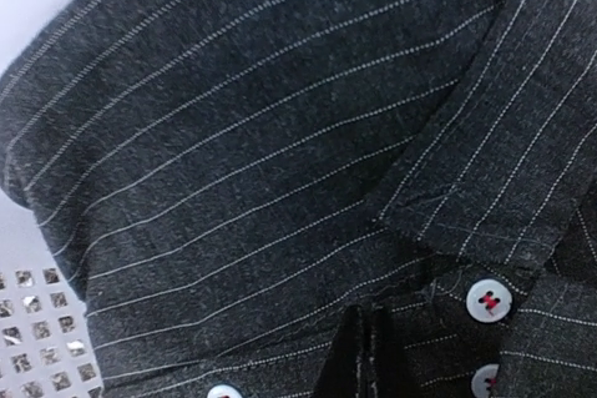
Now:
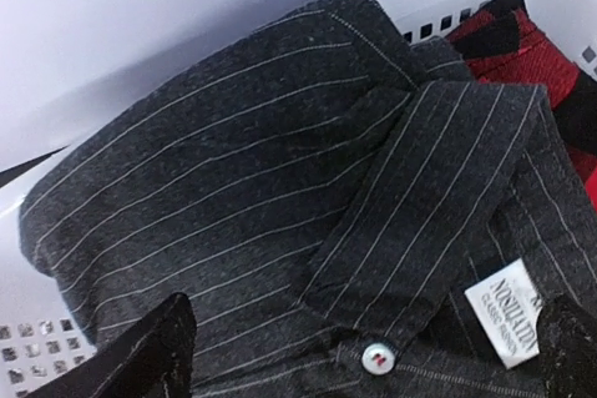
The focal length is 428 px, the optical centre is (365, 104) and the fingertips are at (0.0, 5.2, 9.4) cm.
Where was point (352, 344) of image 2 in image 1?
[451, 282]
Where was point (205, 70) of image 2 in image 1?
out of view
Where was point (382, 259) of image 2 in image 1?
[495, 160]
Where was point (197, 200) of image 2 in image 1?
[239, 72]
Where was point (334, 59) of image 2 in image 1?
out of view
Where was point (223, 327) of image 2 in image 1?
[265, 266]
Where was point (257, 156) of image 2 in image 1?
out of view
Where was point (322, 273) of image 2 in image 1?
[411, 180]
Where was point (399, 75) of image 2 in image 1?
out of view
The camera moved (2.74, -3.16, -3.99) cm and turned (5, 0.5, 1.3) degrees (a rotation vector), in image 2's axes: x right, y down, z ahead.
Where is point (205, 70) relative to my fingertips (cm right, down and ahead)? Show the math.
Same point in image 1: out of view, so can't triangulate
Depth by eye ≈ 12.7 cm
Right of the camera ≈ -5.0 cm
Down from the camera ≈ -1.1 cm
From the fingertips = (right, down, depth) − fingertips = (-5.0, -1.1, 12.7) − (0.0, 5.2, 9.4) = (-5.0, -6.3, 3.3) cm
Would the fingertips close on that exact spot? no
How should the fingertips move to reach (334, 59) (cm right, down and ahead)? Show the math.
Same point in image 1: out of view, so can't triangulate
Depth by eye ≈ 13.2 cm
Right of the camera = (x − centre x) × depth ÷ focal length = (334 − 365) × 13.2 ÷ 428 = -1.0 cm
Down from the camera = (y − centre y) × depth ÷ focal length = (59 − 104) × 13.2 ÷ 428 = -1.4 cm
From the fingertips = (right, down, depth) − fingertips = (-1.0, -1.4, 13.2) − (0.0, 5.2, 9.4) = (-1.0, -6.6, 3.8) cm
Would the fingertips close on that exact spot? no
